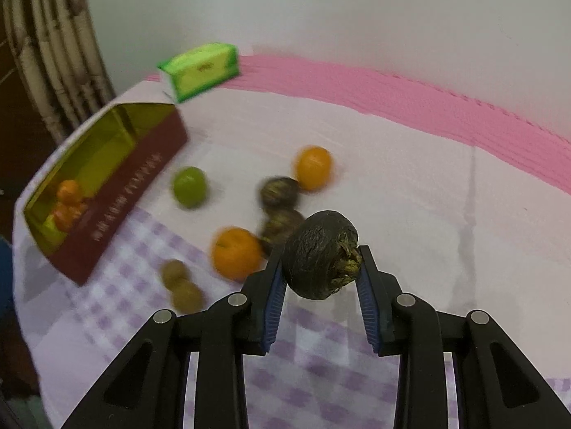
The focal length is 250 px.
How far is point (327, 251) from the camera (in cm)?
9.8
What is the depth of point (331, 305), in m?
0.16
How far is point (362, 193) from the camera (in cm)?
23.1
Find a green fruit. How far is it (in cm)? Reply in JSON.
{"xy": [187, 184], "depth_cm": 20.3}
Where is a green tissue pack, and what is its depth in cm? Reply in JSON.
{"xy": [201, 68], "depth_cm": 36.1}
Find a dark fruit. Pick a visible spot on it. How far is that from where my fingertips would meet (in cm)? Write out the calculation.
Where the fingertips would meet: pixel (321, 255), depth ≈ 12.9 cm
Dark fruit: pixel (319, 260), depth ≈ 9.7 cm
Forward = object depth - fingertip depth = 9.7 - 12.9 = -3.2 cm
Right of the fingertips ≈ -0.1 cm
Down from the fingertips ≈ -0.7 cm
Distance = sqrt(forward^2 + right^2 + down^2) = sqrt((-3.2)^2 + (-0.1)^2 + (-0.7)^2) = 3.3 cm
